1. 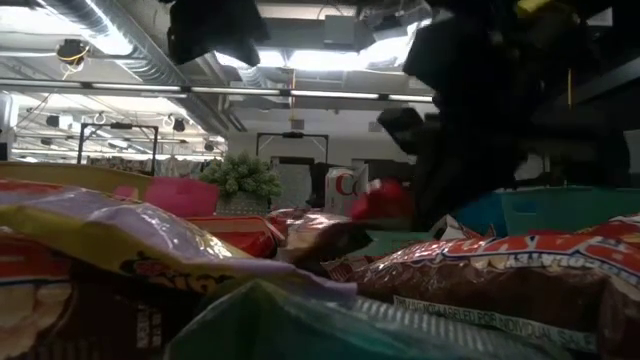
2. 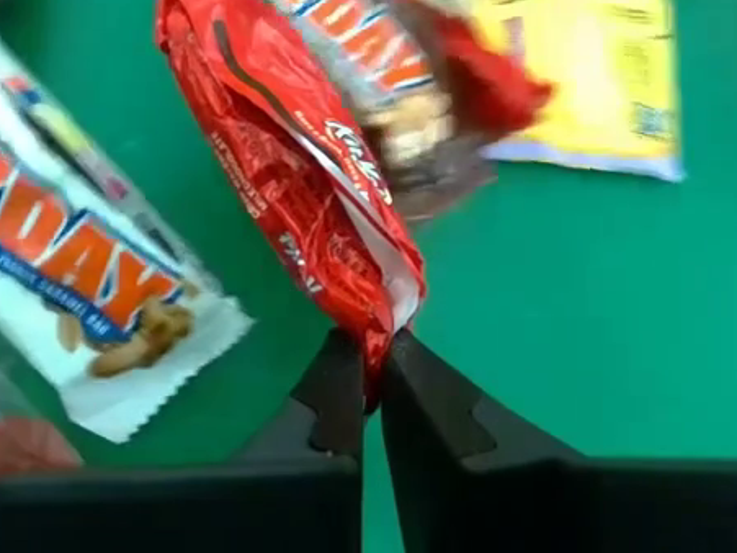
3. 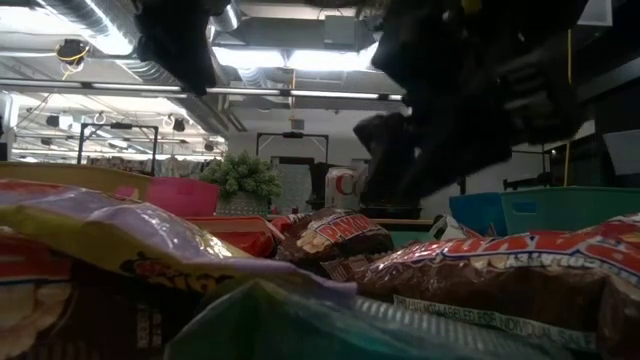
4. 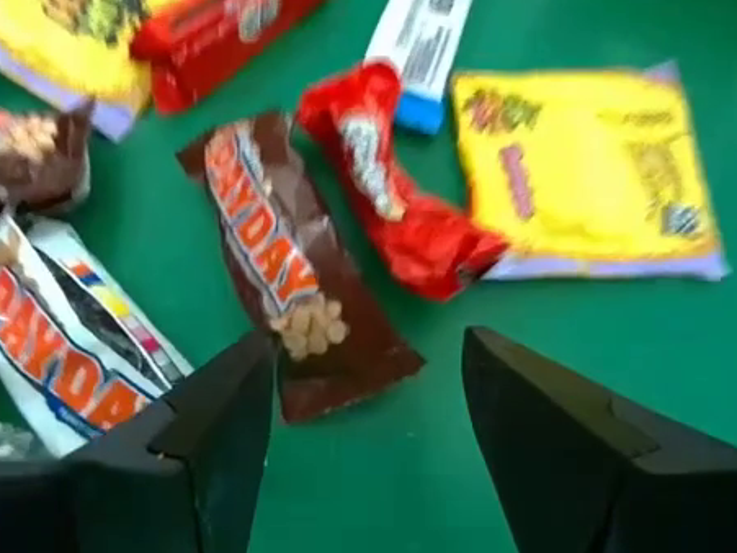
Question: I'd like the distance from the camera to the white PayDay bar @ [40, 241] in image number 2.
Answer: Around 3.6 in.

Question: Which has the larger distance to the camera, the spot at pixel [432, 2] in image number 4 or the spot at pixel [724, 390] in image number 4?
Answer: The spot at pixel [432, 2] in image number 4 sits farther back.

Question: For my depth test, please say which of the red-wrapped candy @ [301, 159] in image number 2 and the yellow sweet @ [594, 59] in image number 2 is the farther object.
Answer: That would be the yellow sweet.

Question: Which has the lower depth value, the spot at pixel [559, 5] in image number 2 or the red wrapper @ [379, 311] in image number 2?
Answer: I'd say the red wrapper @ [379, 311] in image number 2.

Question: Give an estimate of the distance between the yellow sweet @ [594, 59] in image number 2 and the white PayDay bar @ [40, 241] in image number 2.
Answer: I get 6.3 in.

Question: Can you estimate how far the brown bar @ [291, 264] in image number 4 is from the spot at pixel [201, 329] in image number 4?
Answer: ~1.6 in

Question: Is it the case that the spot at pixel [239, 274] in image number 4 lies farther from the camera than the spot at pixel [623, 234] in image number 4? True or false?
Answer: false

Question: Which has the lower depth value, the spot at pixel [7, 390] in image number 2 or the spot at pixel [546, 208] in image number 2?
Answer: The closer one is the spot at pixel [7, 390] in image number 2.

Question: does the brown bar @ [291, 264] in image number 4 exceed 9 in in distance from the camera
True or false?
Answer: false

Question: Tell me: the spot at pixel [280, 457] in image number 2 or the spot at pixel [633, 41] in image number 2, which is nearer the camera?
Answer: I'd say the spot at pixel [280, 457] in image number 2.

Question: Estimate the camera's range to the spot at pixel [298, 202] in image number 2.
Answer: 3.7 in, roughly.

